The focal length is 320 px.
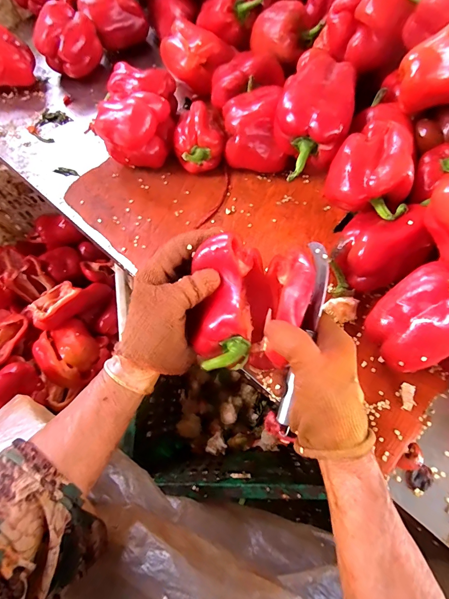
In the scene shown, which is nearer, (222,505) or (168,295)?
(168,295)

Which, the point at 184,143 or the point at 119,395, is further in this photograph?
the point at 184,143

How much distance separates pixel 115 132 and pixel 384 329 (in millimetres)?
386

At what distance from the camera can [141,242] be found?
41.5 cm

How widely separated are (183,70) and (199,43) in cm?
4.0

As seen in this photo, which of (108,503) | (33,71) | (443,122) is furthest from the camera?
(33,71)

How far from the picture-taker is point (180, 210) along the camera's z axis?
0.44 meters

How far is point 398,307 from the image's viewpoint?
29.6 cm

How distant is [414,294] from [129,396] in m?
0.28

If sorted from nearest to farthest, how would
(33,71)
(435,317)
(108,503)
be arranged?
(435,317), (108,503), (33,71)

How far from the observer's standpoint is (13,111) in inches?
21.17

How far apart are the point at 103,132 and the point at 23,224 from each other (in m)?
0.50

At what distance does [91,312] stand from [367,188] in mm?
480

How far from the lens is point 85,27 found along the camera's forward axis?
1.631 ft

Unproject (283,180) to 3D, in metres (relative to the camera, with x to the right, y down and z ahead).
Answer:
(0.084, -0.170, 0.450)

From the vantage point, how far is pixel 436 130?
1.214 ft

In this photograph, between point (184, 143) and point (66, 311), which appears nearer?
point (184, 143)

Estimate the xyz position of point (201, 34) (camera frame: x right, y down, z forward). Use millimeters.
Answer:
(-34, -384, 459)

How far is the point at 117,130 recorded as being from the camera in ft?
1.29

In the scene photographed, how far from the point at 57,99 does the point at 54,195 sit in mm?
213

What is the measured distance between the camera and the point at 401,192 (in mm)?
322

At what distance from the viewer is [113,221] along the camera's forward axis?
1.403 feet

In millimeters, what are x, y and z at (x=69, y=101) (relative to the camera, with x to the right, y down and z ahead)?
(-264, -338, 539)
